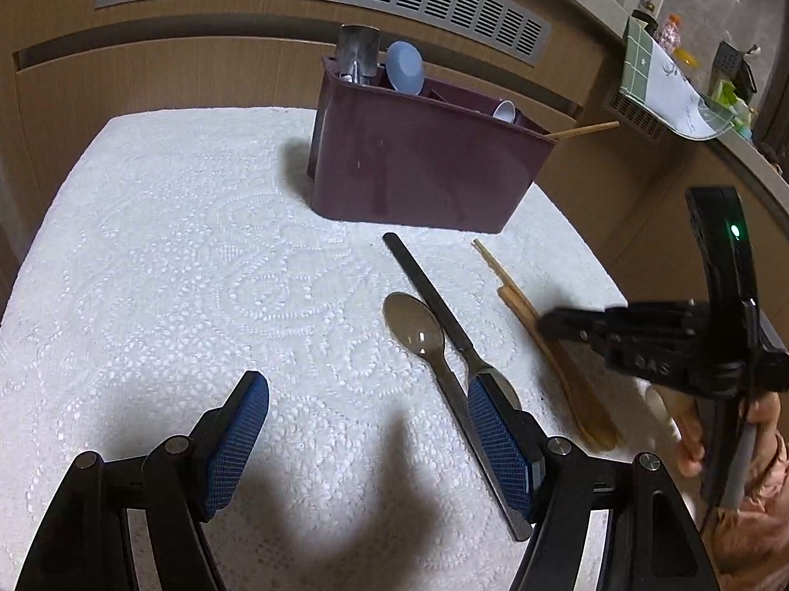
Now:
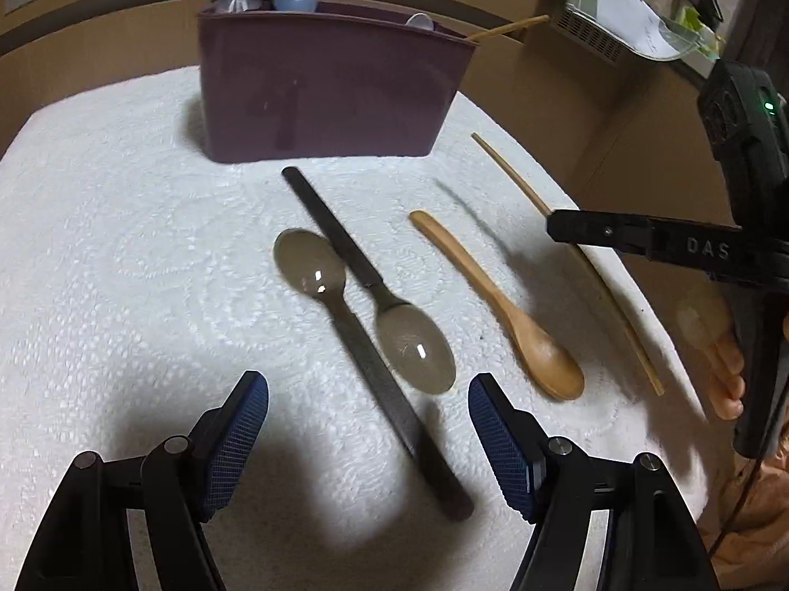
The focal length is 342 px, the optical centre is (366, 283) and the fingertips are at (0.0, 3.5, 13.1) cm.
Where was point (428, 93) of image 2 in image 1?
[509, 180]
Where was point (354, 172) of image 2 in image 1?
[442, 244]
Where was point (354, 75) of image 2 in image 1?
[456, 160]
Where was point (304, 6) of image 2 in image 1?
[415, 83]
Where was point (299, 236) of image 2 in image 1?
[403, 300]
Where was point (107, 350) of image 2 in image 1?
[225, 382]
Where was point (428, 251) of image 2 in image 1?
[503, 323]
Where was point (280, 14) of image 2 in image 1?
[401, 94]
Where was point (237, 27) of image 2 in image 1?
[362, 98]
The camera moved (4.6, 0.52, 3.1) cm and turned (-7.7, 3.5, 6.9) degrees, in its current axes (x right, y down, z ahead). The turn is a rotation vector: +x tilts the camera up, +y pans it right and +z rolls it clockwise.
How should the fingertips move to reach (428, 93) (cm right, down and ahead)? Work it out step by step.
Same point in image 1: (509, 180)
Lens distortion: too large to triangulate
Depth ≈ 21.1 cm
Right of the camera ≈ 4.4 cm
Down from the camera ≈ -13.4 cm
Offset = (right, down, depth) − fingertips = (4.4, -13.4, 21.1) − (0.0, 3.5, 13.1) = (4.4, -16.9, 8.0) cm
Between the fingers? no
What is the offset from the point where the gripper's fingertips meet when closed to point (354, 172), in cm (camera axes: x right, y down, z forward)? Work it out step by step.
Same point in image 1: (442, 244)
Lens distortion: small
With the camera's turn undone = (442, 244) rotated by (7.7, -3.5, -6.9) degrees = (414, 189)
Disparity in x = 414 − 354 = 60 px
Pixels from centre = 414 − 366 = 48 px
Depth = (focal length × move right − pixels from centre × move ahead) ÷ disparity = (342 × 4.6 − 48 × 3.1) ÷ 60 = (1573.2 − 148.8) ÷ 60 = 1424.4 ÷ 60 = 23.7 cm
Right of the camera ≈ -0.8 cm
Down from the camera ≈ -8.0 cm
Offset = (right, down, depth) − fingertips = (-0.8, -8.0, 23.7) − (0.0, 3.5, 13.1) = (-0.8, -11.5, 10.6) cm
Between the fingers? no
